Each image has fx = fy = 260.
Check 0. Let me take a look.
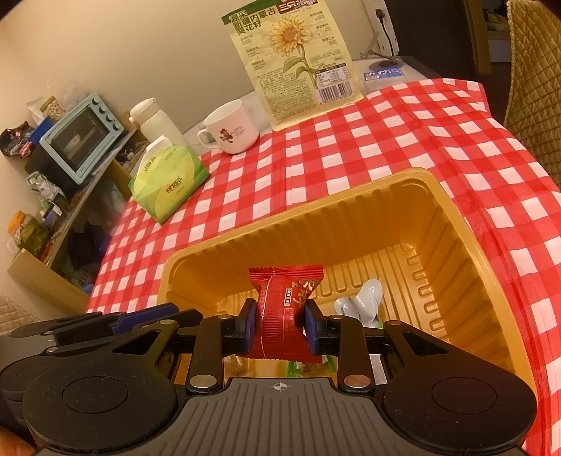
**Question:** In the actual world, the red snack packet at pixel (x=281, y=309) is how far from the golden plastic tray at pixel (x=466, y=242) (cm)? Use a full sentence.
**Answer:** Measured point to point, the red snack packet at pixel (x=281, y=309) and the golden plastic tray at pixel (x=466, y=242) are 13 cm apart.

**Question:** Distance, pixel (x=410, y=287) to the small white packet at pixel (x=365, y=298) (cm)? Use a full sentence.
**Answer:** As the crow flies, pixel (x=410, y=287) to the small white packet at pixel (x=365, y=298) is 5 cm.

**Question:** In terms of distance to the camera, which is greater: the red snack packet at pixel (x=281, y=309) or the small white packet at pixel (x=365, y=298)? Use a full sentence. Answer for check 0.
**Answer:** Checking the red snack packet at pixel (x=281, y=309) against the small white packet at pixel (x=365, y=298), the farther from the camera turns out to be the small white packet.

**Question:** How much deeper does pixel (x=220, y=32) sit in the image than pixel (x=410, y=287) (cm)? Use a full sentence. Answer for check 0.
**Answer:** How much farther pixel (x=220, y=32) is than pixel (x=410, y=287) from the camera: 61 cm.

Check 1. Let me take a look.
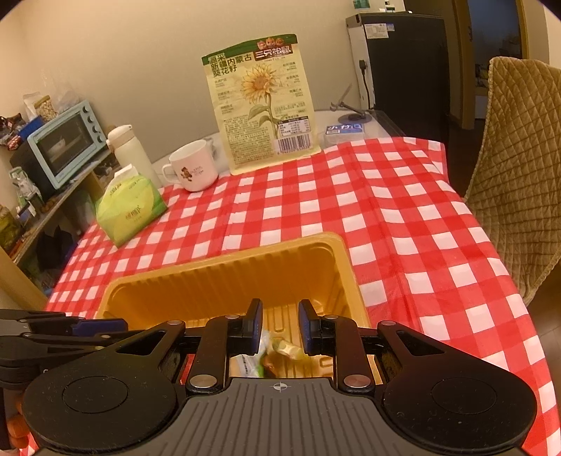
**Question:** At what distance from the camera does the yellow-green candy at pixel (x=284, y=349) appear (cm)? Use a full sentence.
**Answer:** In this image, the depth of the yellow-green candy at pixel (x=284, y=349) is roughly 21 cm.

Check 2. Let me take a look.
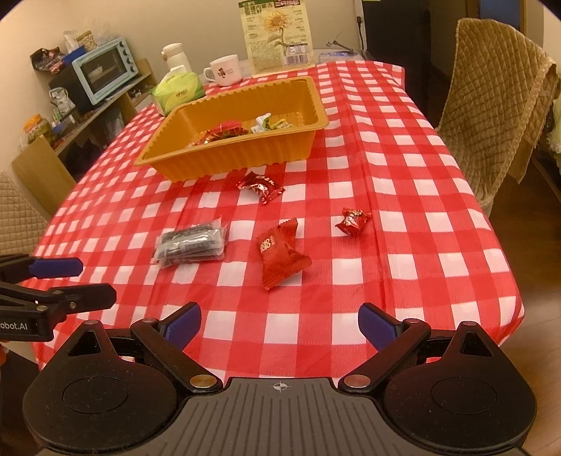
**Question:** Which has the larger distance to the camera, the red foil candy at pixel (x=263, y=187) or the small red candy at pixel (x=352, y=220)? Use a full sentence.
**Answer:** Given the red foil candy at pixel (x=263, y=187) and the small red candy at pixel (x=352, y=220), the farther one from the lens is the red foil candy.

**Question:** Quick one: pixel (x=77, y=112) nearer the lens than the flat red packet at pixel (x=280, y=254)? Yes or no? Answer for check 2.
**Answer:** no

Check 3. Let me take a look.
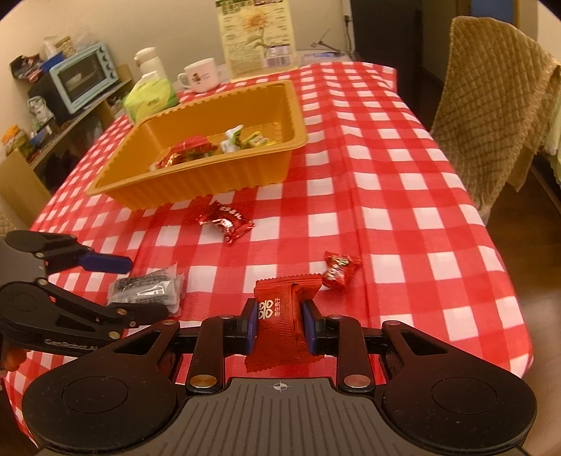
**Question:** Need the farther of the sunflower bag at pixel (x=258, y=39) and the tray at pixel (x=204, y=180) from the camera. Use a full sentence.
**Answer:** Seen from the camera, of the sunflower bag at pixel (x=258, y=39) and the tray at pixel (x=204, y=180) the further one is the sunflower bag.

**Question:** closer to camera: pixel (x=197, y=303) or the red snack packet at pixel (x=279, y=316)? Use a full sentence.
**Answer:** In this photo, of pixel (x=197, y=303) and the red snack packet at pixel (x=279, y=316), the one closer to the camera is the red snack packet at pixel (x=279, y=316).

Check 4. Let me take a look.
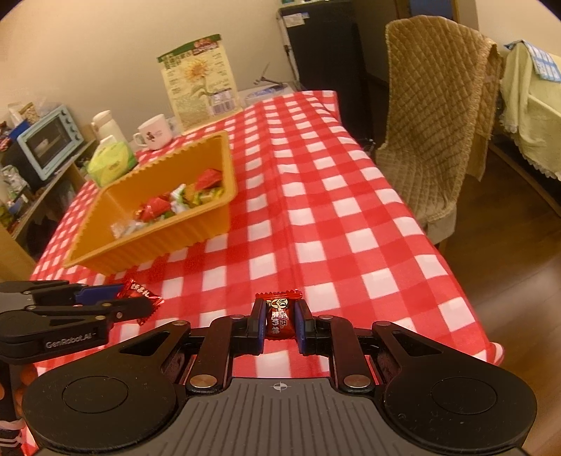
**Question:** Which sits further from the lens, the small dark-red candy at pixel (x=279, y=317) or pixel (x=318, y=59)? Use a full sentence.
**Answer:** Of pixel (x=318, y=59) and the small dark-red candy at pixel (x=279, y=317), the one farther from the camera is pixel (x=318, y=59).

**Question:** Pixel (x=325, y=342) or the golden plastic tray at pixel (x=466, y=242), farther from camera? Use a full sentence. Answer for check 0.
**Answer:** Of pixel (x=325, y=342) and the golden plastic tray at pixel (x=466, y=242), the more distant from the viewpoint is the golden plastic tray at pixel (x=466, y=242).

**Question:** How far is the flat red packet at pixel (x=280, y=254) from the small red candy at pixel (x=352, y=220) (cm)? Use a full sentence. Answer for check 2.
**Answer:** Taking depth into account, the flat red packet at pixel (x=280, y=254) and the small red candy at pixel (x=352, y=220) are 8 cm apart.

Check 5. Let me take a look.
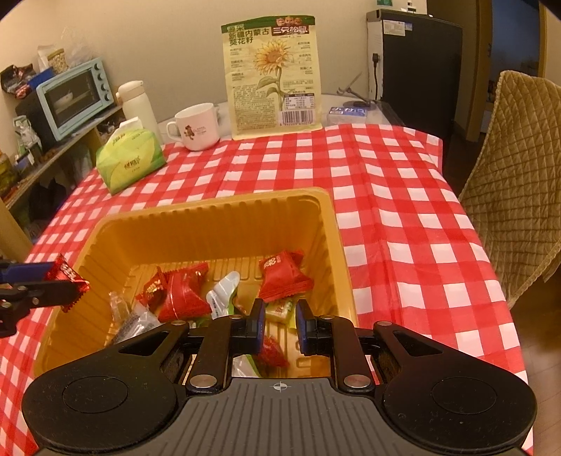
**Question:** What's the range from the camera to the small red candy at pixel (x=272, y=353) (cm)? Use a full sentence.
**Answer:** The distance between the lens and the small red candy at pixel (x=272, y=353) is 19 cm.

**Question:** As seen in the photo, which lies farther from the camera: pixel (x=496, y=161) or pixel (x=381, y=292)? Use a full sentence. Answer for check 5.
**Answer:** Of pixel (x=496, y=161) and pixel (x=381, y=292), the more remote from the camera is pixel (x=496, y=161).

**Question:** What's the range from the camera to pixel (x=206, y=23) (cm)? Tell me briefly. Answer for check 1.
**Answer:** The distance from the camera to pixel (x=206, y=23) is 79 cm.

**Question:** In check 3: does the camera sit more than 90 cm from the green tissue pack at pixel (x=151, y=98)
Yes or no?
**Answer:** no

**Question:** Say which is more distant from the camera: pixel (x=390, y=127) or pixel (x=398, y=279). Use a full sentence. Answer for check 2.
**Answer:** Given pixel (x=390, y=127) and pixel (x=398, y=279), the farther one from the lens is pixel (x=390, y=127).

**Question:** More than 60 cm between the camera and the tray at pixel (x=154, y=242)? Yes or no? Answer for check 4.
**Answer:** no

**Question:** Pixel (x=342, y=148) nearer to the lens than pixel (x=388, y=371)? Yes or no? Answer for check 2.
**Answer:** no

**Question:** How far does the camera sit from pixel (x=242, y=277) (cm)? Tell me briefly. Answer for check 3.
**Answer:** In camera coordinates, pixel (x=242, y=277) has a depth of 23 cm.

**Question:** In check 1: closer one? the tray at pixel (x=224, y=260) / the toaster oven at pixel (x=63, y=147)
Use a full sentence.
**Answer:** Checking the tray at pixel (x=224, y=260) against the toaster oven at pixel (x=63, y=147), the one with less depth is the tray.

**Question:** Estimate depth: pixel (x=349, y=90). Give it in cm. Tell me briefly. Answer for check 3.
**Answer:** Pixel (x=349, y=90) lies at roughly 45 cm from the camera.

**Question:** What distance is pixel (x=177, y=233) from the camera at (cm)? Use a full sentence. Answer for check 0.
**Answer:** Seen from the camera, pixel (x=177, y=233) lies at a depth of 41 cm.

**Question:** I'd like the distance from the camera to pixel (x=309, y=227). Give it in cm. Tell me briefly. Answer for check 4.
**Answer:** The depth of pixel (x=309, y=227) is 30 cm.

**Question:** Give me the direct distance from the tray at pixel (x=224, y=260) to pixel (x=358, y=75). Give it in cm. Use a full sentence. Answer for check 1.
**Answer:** The 3D distance between the tray at pixel (x=224, y=260) and pixel (x=358, y=75) comes to 104 cm.

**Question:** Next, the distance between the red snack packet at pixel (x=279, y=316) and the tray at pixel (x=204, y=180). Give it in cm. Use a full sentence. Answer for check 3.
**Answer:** The distance separating the red snack packet at pixel (x=279, y=316) and the tray at pixel (x=204, y=180) is roughly 20 cm.

